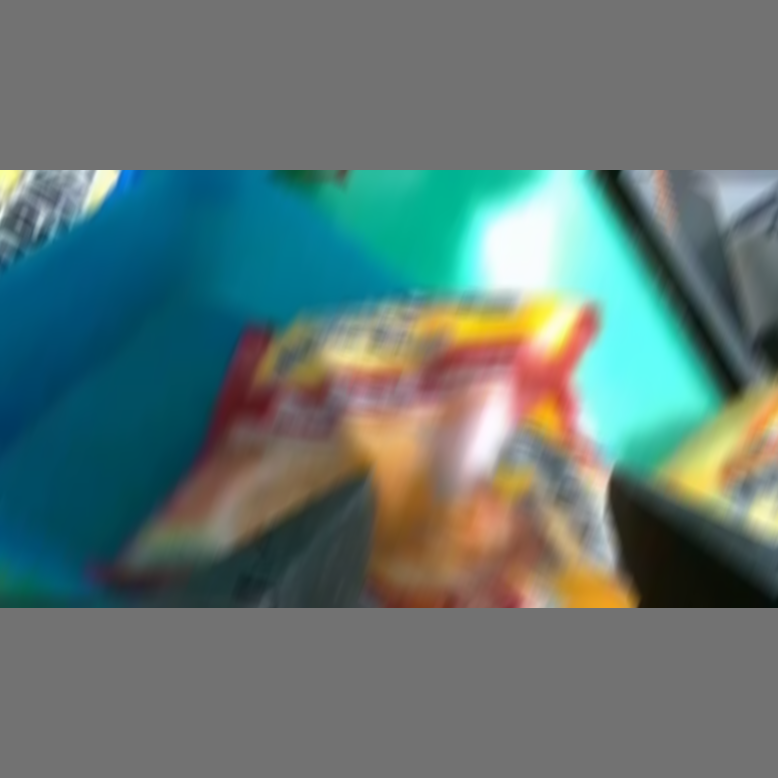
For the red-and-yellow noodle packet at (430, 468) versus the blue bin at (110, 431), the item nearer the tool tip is the red-and-yellow noodle packet.
